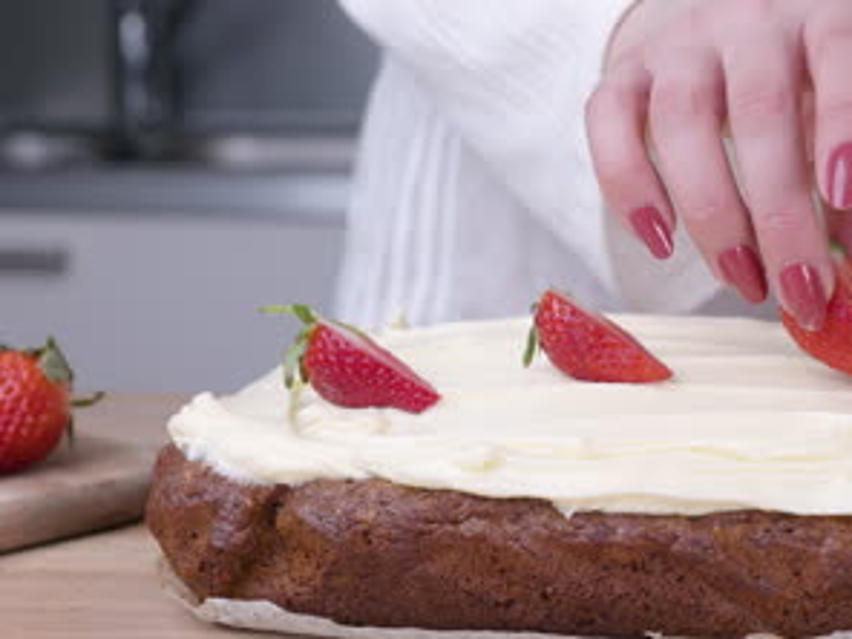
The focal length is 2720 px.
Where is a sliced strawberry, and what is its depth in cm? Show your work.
Pixel: (349, 366)
Edge pixels: (263, 309), (433, 404)
Size in pixels = √((433 - 263)² + (404 - 309)²) = 195 px
Physical size ≈ 5.3 cm
Depth = focal length · physical size / size in pixels = 2720 · 5.3 / 195 = 73.9 cm
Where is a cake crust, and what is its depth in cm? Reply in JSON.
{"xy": [631, 559], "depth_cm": 70.2}
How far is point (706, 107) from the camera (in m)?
0.70
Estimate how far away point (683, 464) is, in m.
0.70
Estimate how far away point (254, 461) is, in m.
0.72
